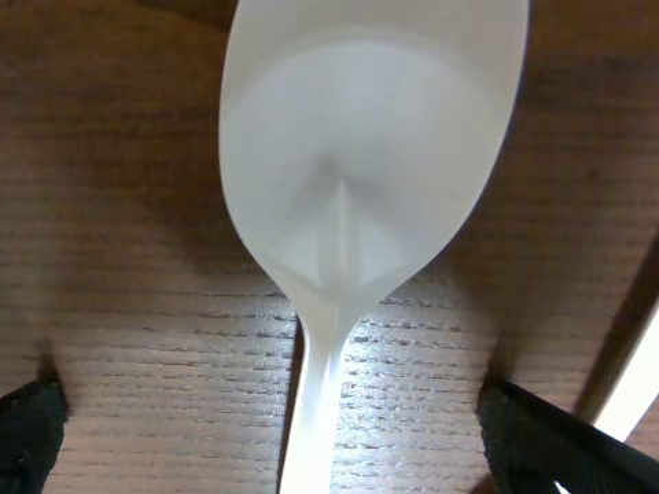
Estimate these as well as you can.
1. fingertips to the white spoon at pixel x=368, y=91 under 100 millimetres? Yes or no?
Yes
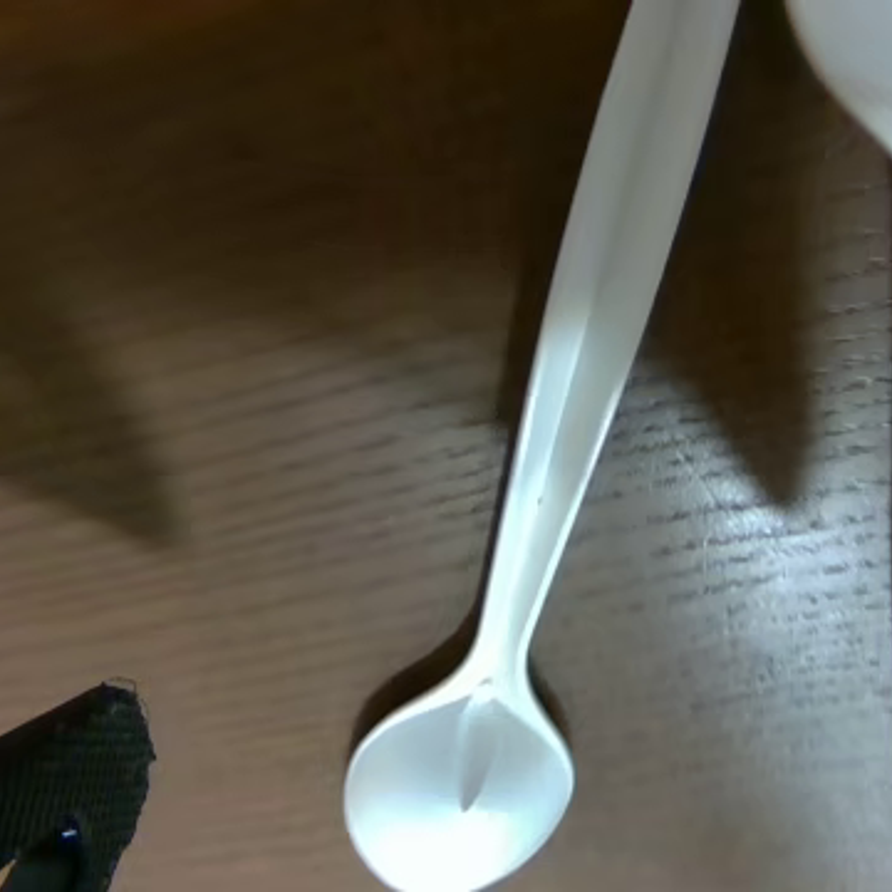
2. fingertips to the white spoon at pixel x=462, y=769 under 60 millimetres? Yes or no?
Yes
